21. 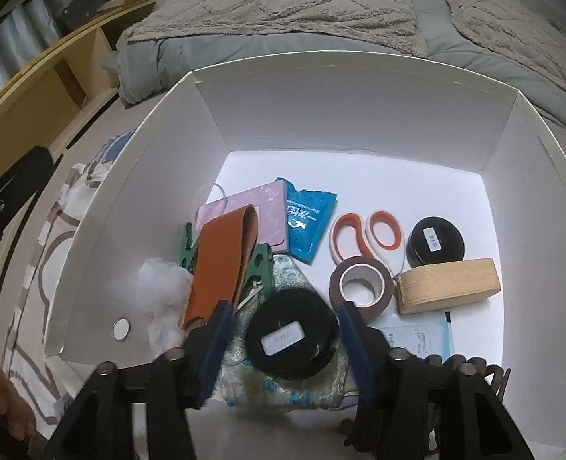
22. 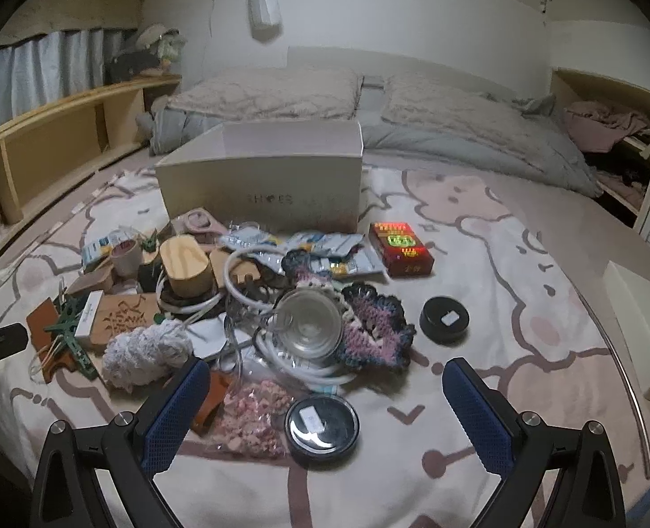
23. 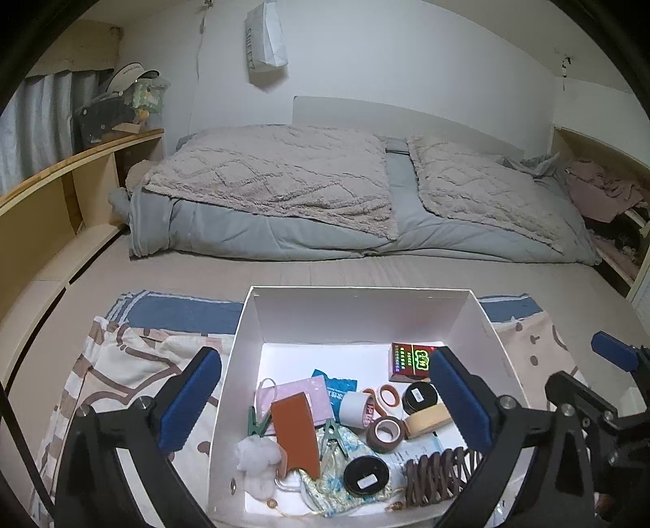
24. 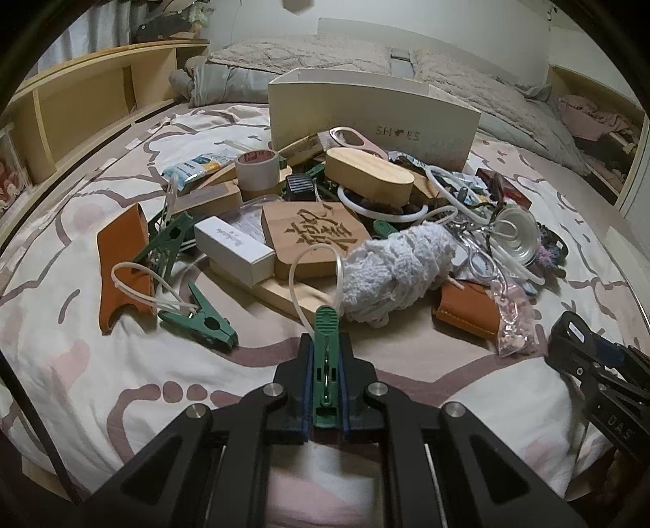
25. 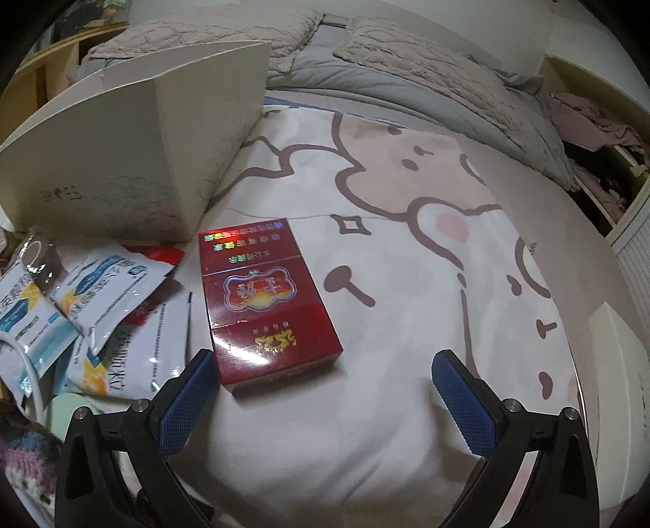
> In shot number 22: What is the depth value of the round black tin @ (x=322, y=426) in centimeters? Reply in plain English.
The estimated depth of the round black tin @ (x=322, y=426) from the camera is 15 cm.
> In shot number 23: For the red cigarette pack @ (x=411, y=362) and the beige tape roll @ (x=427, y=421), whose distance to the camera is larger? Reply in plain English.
In terms of distance to the camera, between the red cigarette pack @ (x=411, y=362) and the beige tape roll @ (x=427, y=421) the larger belongs to the red cigarette pack.
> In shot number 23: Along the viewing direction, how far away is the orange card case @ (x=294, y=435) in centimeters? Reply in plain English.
In camera coordinates, the orange card case @ (x=294, y=435) has a depth of 23 cm.
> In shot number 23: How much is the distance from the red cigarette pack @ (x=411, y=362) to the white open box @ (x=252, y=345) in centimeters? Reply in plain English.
distance from the red cigarette pack @ (x=411, y=362) to the white open box @ (x=252, y=345) is roughly 22 cm
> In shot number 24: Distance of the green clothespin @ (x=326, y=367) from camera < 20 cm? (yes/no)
Yes.
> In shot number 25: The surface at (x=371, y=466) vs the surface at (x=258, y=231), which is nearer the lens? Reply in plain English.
Between the surface at (x=371, y=466) and the surface at (x=258, y=231), the one closer to the camera is the surface at (x=371, y=466).
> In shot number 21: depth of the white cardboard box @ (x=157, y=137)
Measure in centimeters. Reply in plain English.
The range from the camera to the white cardboard box @ (x=157, y=137) is 17 cm.
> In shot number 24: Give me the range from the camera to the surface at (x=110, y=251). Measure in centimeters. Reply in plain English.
From the lens, the surface at (x=110, y=251) is about 13 cm away.
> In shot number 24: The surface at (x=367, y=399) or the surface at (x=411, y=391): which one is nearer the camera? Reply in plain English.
Between the surface at (x=367, y=399) and the surface at (x=411, y=391), the lens is nearest to the surface at (x=367, y=399).
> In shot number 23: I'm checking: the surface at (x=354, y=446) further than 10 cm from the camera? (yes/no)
Yes.
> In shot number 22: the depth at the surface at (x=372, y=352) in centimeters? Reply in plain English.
From the lens, the surface at (x=372, y=352) is about 20 cm away.
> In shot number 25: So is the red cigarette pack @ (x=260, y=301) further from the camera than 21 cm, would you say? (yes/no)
No.
